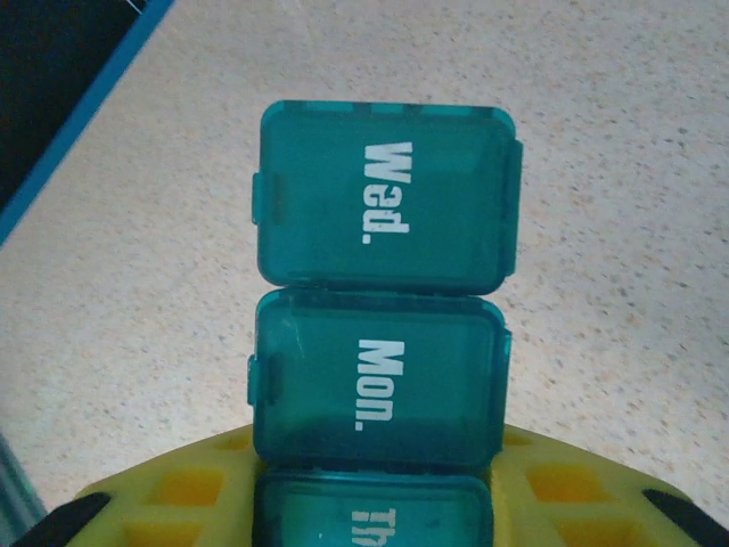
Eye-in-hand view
Need to know if the desk located at (638, 171) is further from the camera than the teal pill box located at (382, 343). Write 1 for yes and 0 for no.
1
How far is the spot at pixel (304, 432) from me, looking through this camera? Write numbers in words.
Seven centimetres.
What margin of depth does the spot at pixel (155, 51) have over the spot at pixel (412, 194)? Write numbers in words.
Forty-eight centimetres.
What is the direct line distance between the spot at pixel (377, 415) and the desk located at (638, 171)? Write numbers in words.
Twenty-six centimetres.
The spot at pixel (157, 152): less than 32 centimetres from camera? Write 1 for yes and 0 for no.
0
